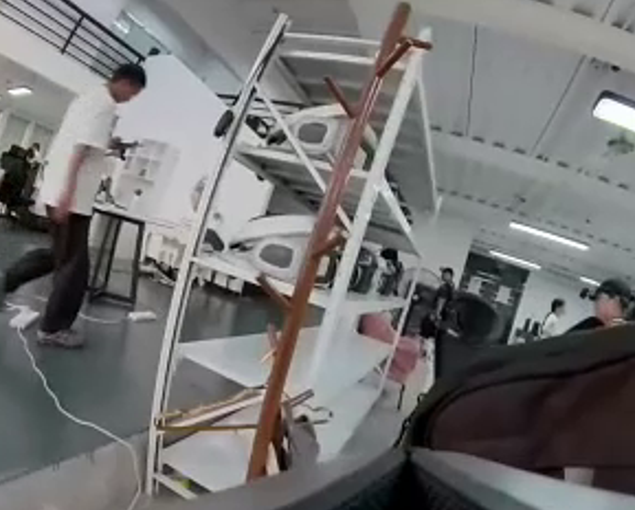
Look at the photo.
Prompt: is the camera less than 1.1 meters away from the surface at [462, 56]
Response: Nope

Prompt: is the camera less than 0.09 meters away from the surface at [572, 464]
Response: Nope

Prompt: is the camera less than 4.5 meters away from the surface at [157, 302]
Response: Yep

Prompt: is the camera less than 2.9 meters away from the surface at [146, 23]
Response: Nope

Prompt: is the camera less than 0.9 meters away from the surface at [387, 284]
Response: Nope

